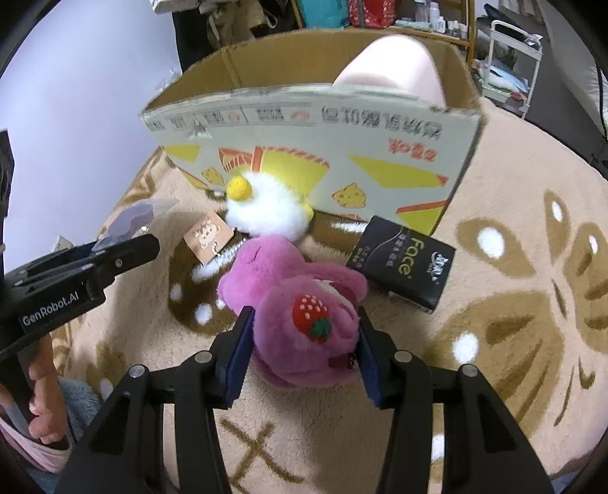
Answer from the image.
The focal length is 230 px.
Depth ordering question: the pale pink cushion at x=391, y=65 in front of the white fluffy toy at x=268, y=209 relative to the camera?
Yep.
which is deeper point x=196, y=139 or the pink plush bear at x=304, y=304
That would be point x=196, y=139.
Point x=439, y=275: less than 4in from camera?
Nope.
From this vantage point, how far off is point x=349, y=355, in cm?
Roughly 9.5cm from the viewpoint.
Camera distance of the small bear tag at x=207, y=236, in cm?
Somewhere near 20.1cm.
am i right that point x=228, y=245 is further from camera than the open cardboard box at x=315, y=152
Yep.
